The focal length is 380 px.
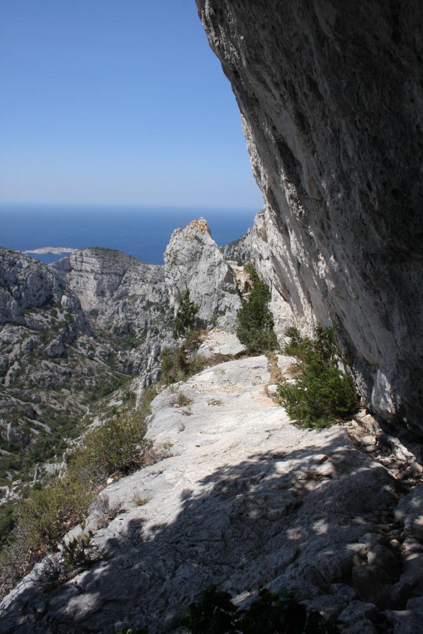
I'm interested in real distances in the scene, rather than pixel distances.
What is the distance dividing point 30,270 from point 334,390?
81592 millimetres

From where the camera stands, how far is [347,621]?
2676 millimetres

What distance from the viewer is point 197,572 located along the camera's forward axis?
4.11 meters

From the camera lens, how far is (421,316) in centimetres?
404

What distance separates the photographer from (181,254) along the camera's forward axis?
24.7 metres

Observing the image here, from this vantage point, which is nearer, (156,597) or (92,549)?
(156,597)

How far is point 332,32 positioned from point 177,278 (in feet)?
71.4

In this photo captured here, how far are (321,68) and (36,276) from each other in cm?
8411

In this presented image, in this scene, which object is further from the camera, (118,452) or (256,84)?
(118,452)

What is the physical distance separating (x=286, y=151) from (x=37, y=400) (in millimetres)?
64679

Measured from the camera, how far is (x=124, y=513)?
577cm

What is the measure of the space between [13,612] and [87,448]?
4049 millimetres

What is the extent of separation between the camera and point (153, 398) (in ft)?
42.1

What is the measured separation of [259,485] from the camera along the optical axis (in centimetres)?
540

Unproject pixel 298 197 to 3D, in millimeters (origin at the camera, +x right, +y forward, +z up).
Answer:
(1315, 5734, 1810)

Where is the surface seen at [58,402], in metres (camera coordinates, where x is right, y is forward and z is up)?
(-25.84, 63.78, -14.47)

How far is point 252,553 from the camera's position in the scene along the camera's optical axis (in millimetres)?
4180

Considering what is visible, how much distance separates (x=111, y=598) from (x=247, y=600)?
1645mm

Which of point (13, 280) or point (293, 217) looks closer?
point (293, 217)

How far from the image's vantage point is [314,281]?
7.77 m

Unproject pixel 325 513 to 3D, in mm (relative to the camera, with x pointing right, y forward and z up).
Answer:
(1278, 4266, -2210)

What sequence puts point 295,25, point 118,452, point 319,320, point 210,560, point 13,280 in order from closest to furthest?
point 295,25 → point 210,560 → point 118,452 → point 319,320 → point 13,280

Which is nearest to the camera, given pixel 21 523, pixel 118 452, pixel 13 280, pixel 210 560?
pixel 210 560
